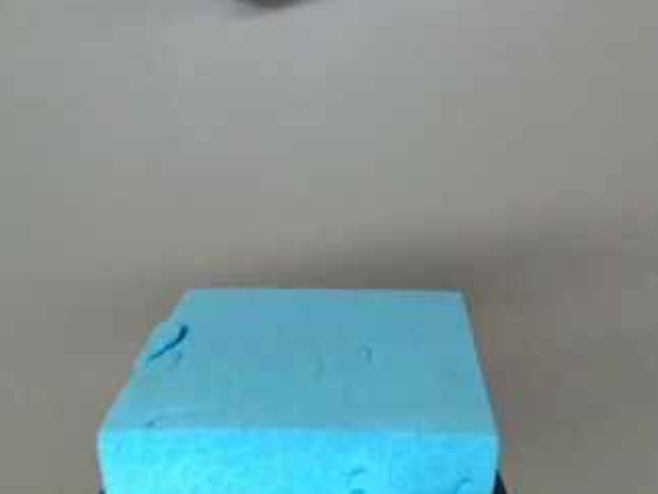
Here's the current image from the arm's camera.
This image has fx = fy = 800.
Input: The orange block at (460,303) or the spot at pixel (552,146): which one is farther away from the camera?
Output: I can't answer that: there isn't an orange block in the photo.
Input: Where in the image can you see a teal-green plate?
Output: I don't see any teal-green plate in this image.
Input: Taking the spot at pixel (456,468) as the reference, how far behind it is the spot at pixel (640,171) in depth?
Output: 23.4 centimeters, approximately.
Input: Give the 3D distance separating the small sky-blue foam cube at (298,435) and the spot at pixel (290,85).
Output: My estimate is 24.9 centimeters.
